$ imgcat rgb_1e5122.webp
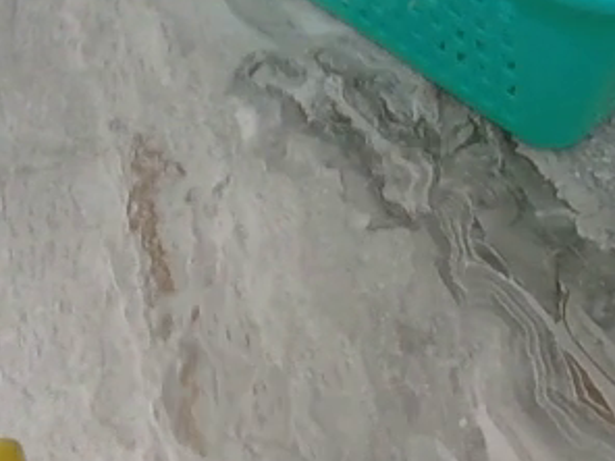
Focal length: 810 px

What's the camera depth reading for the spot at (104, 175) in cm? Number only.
29.6
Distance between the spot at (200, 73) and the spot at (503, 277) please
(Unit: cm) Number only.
14.6
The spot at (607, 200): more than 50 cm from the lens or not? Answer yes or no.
No
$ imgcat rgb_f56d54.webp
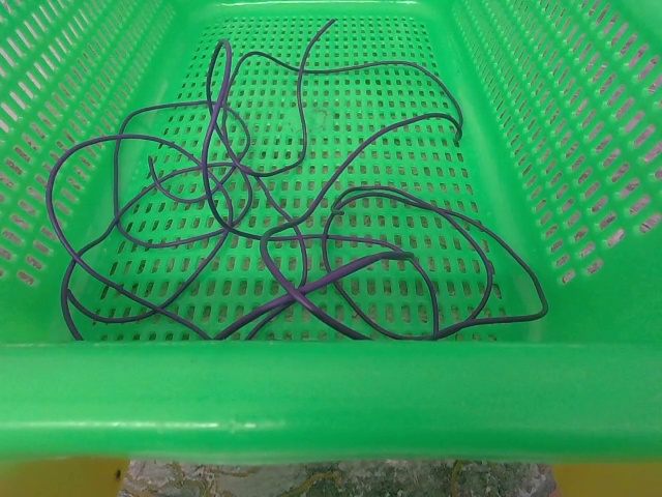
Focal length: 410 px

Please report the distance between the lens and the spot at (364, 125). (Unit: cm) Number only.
23.7
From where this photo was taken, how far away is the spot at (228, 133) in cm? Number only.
23.3
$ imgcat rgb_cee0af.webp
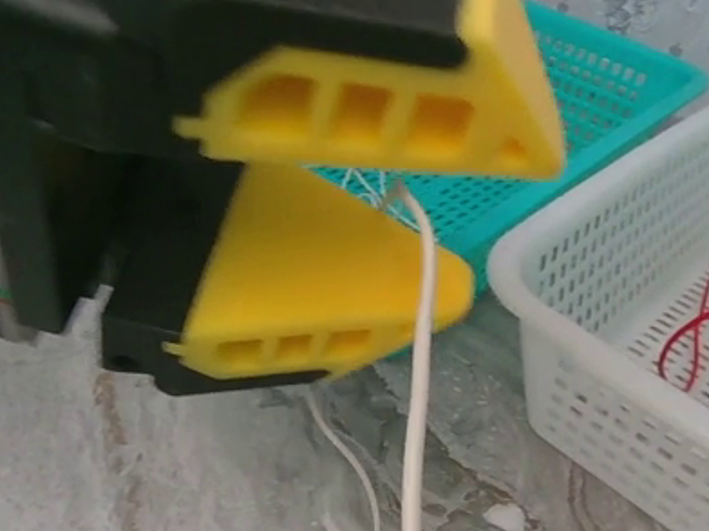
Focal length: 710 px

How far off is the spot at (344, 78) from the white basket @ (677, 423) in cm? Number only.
19.8
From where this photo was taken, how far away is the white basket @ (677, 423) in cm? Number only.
23.4
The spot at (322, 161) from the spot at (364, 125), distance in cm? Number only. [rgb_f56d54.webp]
3.8
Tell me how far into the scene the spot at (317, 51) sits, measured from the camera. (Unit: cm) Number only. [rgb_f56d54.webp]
28.1
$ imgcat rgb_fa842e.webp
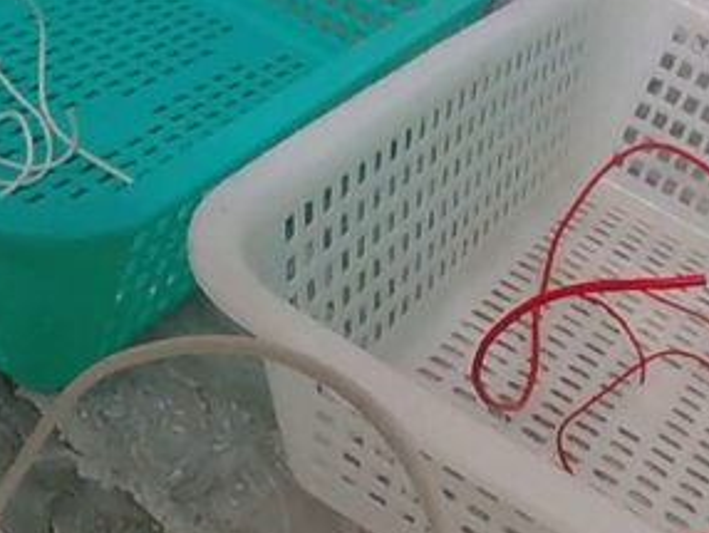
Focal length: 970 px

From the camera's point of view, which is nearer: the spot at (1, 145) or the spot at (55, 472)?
spot at (55, 472)
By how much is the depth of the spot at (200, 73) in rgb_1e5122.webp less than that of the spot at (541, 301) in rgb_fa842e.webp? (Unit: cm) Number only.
9.2
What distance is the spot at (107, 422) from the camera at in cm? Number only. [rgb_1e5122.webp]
24.2
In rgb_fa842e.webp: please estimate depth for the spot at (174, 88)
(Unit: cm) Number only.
50.2
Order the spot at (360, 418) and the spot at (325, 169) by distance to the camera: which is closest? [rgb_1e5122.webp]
spot at (360, 418)
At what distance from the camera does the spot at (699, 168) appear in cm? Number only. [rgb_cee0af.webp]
43.7
